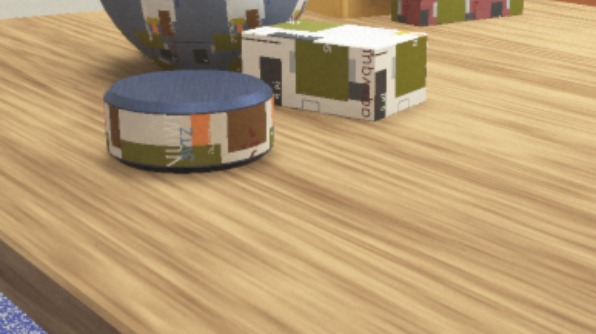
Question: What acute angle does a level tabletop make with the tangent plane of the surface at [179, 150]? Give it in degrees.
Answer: ~90 deg

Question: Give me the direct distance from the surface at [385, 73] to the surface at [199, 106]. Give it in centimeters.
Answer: ~14.4 cm

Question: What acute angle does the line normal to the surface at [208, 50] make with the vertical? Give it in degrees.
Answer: ~50 deg

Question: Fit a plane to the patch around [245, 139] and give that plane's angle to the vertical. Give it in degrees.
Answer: ~0 deg

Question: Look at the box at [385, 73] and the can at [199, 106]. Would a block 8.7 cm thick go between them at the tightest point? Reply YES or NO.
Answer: NO

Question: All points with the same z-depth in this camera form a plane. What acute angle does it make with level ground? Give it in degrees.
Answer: ~73 deg

